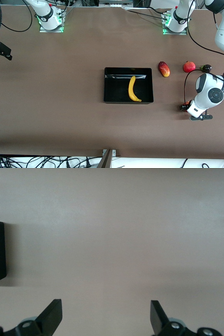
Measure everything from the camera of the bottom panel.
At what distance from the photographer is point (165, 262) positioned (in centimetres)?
58.1

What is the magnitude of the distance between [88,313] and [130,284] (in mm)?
209

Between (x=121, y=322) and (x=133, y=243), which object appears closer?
(x=133, y=243)

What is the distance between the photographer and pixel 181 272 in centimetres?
58.2

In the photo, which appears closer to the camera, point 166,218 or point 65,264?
point 166,218

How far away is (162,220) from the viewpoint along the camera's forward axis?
563 mm

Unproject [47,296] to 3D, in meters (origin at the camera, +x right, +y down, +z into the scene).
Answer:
(-0.257, 0.181, 0.619)

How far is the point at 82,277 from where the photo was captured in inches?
23.74

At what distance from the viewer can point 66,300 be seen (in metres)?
0.617

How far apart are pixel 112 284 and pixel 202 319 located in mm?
392

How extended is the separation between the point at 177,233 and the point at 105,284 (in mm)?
342

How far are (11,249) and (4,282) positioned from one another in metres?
0.140

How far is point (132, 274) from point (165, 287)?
14.1 centimetres

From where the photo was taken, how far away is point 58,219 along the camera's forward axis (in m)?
0.581

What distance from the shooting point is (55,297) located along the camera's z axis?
0.618 metres

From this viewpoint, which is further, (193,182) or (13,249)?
(13,249)

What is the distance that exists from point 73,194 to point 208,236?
0.542m

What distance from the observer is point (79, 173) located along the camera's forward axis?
1.828ft

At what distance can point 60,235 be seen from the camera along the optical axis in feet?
1.928

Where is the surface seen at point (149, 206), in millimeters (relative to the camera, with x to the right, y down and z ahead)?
(140, -170, 559)

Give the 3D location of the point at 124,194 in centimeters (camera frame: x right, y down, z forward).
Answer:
(4.7, -21.8, 55.8)
